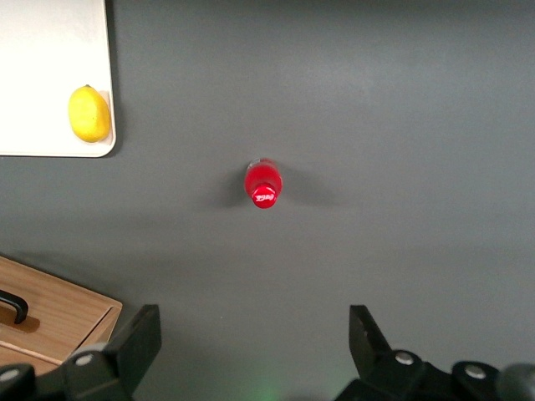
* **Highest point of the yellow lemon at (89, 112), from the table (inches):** 1.9
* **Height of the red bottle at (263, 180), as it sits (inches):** 7.5
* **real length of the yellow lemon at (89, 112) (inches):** 3.2
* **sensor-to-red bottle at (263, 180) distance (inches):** 15.5
